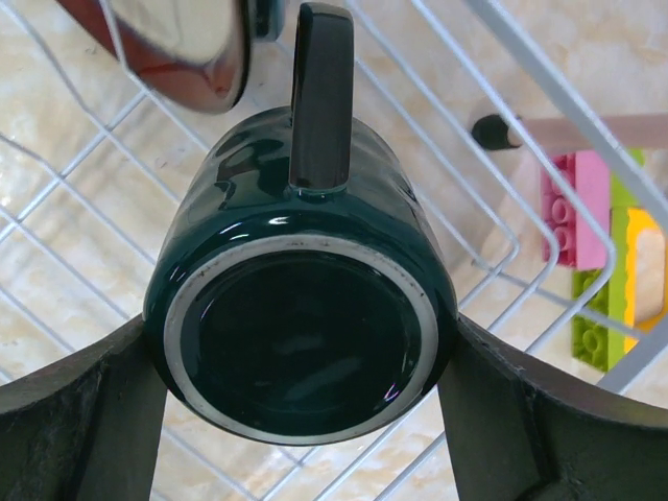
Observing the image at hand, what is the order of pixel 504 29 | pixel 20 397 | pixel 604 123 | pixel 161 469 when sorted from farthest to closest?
pixel 161 469 > pixel 604 123 > pixel 504 29 > pixel 20 397

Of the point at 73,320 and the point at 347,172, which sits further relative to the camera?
the point at 73,320

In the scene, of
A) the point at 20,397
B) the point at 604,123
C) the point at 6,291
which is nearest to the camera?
the point at 20,397

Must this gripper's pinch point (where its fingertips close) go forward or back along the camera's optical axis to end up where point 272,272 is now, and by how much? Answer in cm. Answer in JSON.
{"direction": "back", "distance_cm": 4.7}

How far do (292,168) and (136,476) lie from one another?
0.269 feet

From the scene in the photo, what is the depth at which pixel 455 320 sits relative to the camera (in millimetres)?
117

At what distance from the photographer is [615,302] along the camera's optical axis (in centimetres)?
25.6

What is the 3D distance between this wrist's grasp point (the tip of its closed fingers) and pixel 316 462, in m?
0.165

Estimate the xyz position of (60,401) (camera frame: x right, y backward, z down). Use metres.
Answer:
(-0.046, -0.074, 0.026)

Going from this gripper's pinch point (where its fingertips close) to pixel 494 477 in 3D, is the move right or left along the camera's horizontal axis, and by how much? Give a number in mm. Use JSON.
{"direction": "right", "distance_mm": 43}

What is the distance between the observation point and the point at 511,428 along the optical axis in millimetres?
89

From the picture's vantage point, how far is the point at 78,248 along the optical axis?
0.236 metres

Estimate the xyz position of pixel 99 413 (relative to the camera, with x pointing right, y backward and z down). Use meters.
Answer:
(-0.046, -0.087, 0.032)

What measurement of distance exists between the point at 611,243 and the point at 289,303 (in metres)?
0.157

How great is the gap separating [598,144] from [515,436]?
0.114m

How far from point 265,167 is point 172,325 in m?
0.045

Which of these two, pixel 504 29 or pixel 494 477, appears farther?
pixel 504 29

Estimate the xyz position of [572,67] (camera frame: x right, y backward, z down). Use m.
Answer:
(0.140, -0.268, -0.108)

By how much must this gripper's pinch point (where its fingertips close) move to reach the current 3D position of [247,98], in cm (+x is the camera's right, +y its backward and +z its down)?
(-3.7, -9.1, -10.3)

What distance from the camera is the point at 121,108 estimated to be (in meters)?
0.230

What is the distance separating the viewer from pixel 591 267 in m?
0.249

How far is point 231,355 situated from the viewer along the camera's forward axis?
0.110m

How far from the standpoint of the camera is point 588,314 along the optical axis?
0.248 metres

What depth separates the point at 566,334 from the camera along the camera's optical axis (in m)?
0.288

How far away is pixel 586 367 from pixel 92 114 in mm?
329

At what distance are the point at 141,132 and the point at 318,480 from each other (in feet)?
0.745

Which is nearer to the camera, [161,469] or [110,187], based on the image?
[110,187]
